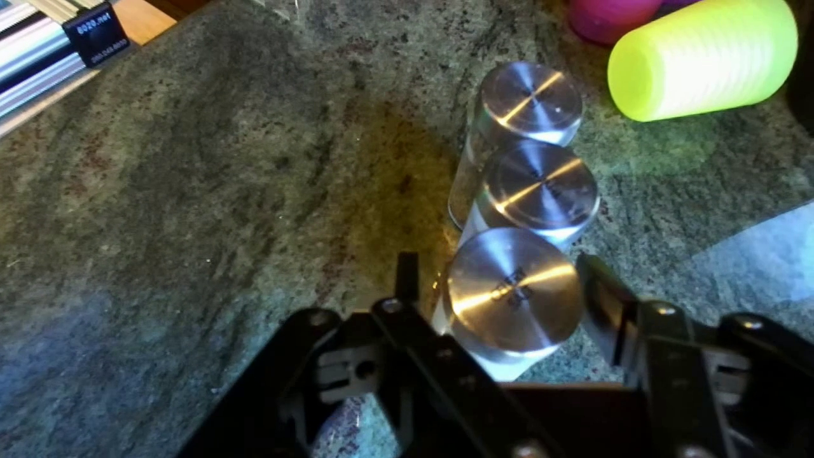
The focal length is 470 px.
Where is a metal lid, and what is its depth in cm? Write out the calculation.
Pixel: (512, 293)
Edges: (442, 298), (580, 289)
Span in the image = √((580 − 442)² + (298 − 289)²) = 138 px
Physical span ≈ 4.3 cm
Depth = focal length × physical span / span in the image = 470 × 4.3 / 138 = 14.6 cm
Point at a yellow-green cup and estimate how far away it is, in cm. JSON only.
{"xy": [704, 61], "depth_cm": 27.8}
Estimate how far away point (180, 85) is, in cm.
29.7
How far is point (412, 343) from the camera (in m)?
0.101
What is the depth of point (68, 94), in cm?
28.6
